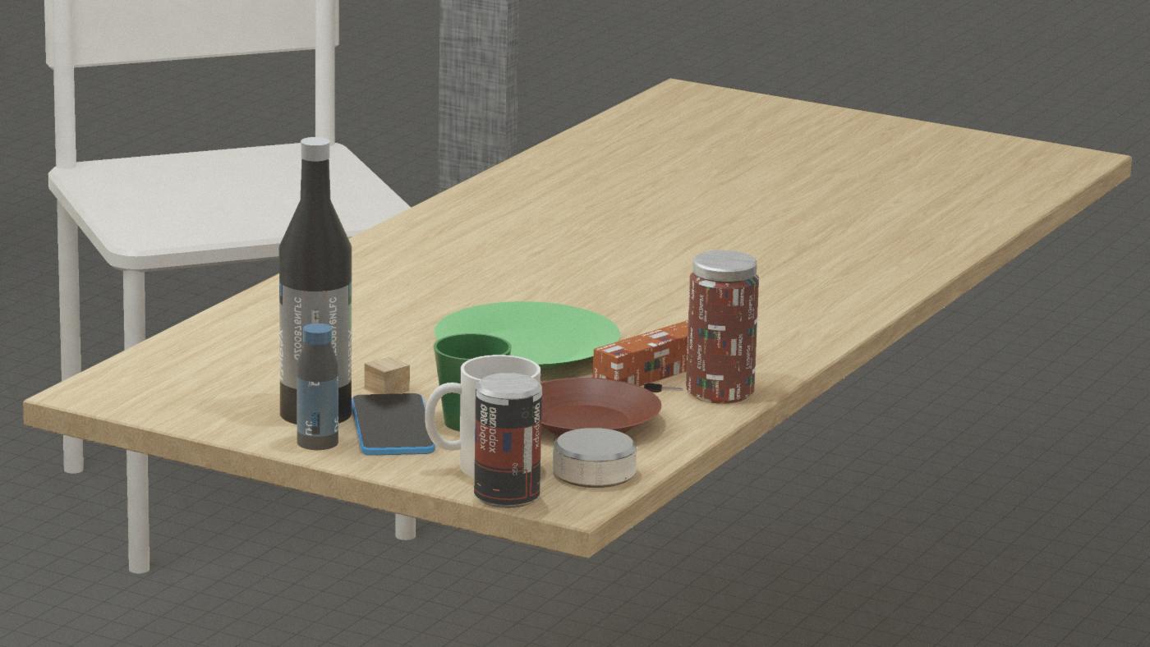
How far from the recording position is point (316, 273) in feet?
12.553

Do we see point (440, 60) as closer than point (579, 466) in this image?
No

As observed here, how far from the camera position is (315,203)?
382.4cm

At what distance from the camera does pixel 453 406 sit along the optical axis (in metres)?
3.868

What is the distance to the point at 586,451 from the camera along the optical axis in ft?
12.259

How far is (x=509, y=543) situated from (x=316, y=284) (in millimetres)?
1360

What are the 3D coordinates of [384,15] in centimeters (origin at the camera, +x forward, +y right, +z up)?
(780.1, -40.1, 65.0)

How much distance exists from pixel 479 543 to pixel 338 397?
1.339m

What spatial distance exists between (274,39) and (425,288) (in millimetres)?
1041

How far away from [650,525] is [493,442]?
156.7cm

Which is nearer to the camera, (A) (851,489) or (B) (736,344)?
(B) (736,344)

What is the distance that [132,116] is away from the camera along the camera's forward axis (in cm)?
705.6

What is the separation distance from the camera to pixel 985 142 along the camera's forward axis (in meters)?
4.918

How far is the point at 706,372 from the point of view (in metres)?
3.960

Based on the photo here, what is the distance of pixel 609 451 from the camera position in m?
3.740

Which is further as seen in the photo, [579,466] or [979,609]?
[979,609]

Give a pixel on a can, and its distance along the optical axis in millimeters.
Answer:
(508,440), 3655 millimeters

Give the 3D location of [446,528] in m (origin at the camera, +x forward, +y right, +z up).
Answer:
(5.181, -0.180, -0.287)
